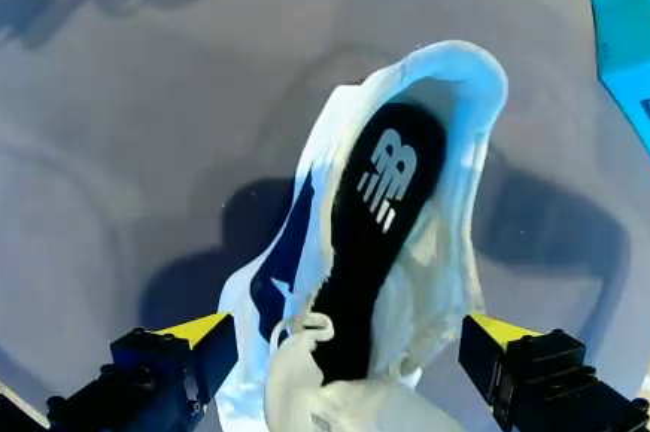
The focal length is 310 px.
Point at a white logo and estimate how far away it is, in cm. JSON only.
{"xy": [394, 158], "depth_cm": 18.9}
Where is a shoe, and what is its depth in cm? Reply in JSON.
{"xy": [367, 280], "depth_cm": 18.1}
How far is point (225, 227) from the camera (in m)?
0.20
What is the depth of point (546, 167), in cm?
28.6
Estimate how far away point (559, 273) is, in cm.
29.5
